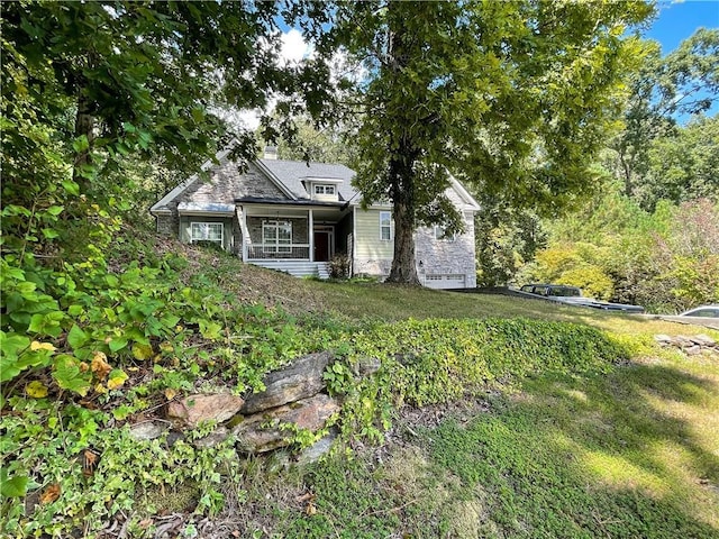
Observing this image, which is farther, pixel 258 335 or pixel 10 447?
pixel 258 335

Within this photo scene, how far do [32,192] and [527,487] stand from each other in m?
4.08

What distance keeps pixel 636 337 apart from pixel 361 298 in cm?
467

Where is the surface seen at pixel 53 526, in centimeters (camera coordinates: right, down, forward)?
(-146, 122, 173)

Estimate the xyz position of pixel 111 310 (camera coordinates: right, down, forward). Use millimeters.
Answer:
(-1378, 228, 2027)

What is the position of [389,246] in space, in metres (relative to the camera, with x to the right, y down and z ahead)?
(1.40, -1.08, 17.12)

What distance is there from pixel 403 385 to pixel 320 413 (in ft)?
3.16

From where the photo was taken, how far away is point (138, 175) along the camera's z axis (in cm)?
1786

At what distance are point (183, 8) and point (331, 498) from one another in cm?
485

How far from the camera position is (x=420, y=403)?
3473mm

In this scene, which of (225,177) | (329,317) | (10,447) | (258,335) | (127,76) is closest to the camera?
(10,447)

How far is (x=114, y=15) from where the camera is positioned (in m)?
2.41

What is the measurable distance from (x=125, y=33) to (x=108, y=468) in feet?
8.41

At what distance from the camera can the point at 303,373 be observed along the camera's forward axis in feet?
9.00

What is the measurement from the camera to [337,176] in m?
18.3

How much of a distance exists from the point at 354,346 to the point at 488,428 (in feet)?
5.07

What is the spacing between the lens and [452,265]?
17.8m

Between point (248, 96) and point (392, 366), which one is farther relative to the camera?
point (248, 96)

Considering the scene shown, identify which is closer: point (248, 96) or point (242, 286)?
point (242, 286)

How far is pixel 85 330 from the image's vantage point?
193cm

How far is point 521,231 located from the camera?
21.0 metres

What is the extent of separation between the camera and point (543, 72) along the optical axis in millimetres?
6410

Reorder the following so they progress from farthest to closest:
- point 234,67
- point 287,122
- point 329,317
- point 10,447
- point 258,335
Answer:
point 287,122
point 234,67
point 329,317
point 258,335
point 10,447
